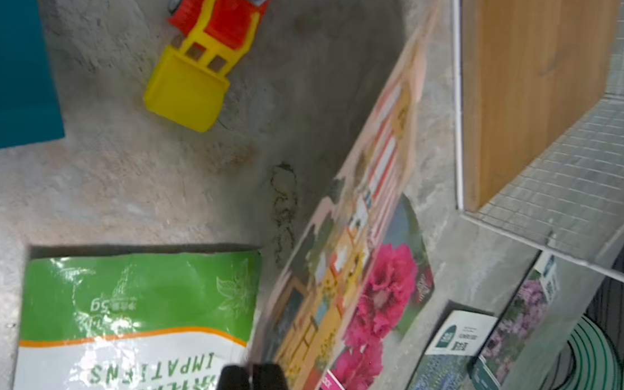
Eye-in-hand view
depth to pixel (125, 49): 12 centimetres
straight-line distance pixel (204, 63) to pixel (469, 112): 19 centimetres
farther target (pixel (469, 112), pixel (124, 355)): pixel (469, 112)
farther target (pixel (307, 165), pixel (204, 63)): pixel (307, 165)
pixel (244, 70) depth from viewpoint: 15 centimetres
depth of pixel (575, 15): 30 centimetres
distance pixel (575, 15) to pixel (244, 70): 27 centimetres
